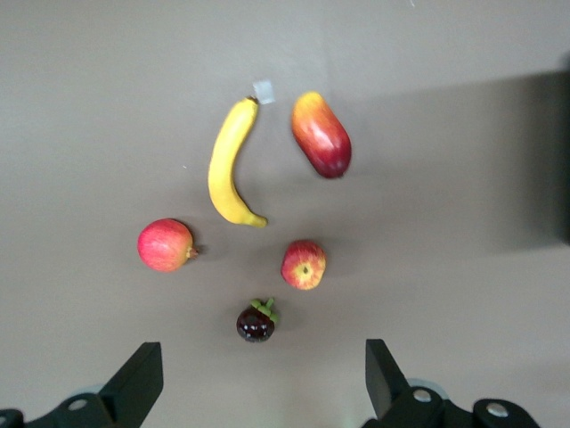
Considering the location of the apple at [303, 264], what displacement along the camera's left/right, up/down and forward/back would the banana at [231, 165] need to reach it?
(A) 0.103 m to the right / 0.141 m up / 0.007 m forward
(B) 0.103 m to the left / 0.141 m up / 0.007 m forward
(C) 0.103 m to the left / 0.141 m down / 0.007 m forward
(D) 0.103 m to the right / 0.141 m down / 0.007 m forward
D

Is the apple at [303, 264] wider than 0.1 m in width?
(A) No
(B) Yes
A

